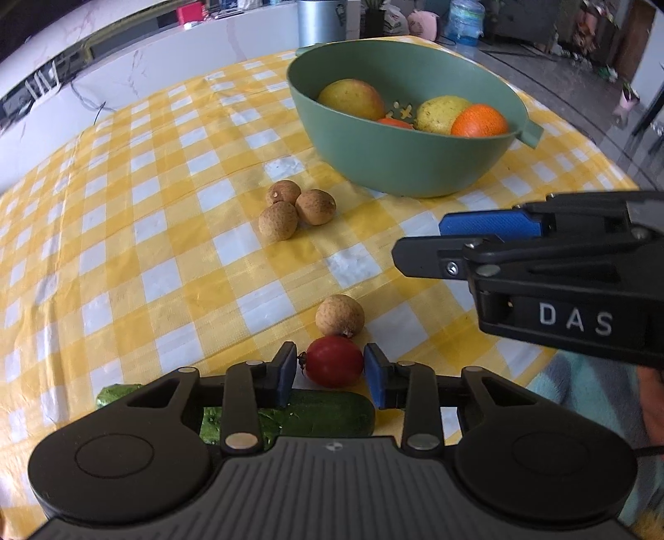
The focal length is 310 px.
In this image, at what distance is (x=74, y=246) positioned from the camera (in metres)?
0.22

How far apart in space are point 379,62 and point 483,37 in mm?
2631

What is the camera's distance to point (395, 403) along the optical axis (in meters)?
0.10

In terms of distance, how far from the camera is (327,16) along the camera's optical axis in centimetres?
108.9

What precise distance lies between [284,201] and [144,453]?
0.611 feet

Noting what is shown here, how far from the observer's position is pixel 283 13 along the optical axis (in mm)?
1169

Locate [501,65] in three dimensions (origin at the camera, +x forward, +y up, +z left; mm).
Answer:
(1523, 1456, -1158)

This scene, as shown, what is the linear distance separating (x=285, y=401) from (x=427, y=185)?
168 millimetres

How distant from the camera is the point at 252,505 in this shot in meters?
0.04

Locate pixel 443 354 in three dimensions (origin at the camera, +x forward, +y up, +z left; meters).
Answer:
(0.174, -0.046, -0.066)

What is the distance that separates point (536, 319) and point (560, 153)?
35.9 cm

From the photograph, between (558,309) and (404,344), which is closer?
(558,309)

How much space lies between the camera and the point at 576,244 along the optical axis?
7.0 cm

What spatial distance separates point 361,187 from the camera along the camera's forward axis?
0.794 feet

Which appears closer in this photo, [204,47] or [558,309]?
[558,309]

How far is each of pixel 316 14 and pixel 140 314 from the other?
1.56 m

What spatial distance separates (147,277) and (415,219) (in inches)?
8.12

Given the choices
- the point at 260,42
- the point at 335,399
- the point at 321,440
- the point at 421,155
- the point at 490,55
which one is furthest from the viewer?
the point at 490,55

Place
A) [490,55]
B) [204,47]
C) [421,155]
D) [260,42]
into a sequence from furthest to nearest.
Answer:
[490,55] → [260,42] → [204,47] → [421,155]

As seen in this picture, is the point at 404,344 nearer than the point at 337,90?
Yes

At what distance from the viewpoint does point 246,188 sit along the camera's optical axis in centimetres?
24.2

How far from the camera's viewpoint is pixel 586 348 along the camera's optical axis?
0.209 feet

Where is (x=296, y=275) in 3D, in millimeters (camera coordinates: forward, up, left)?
(201, 1, 24)
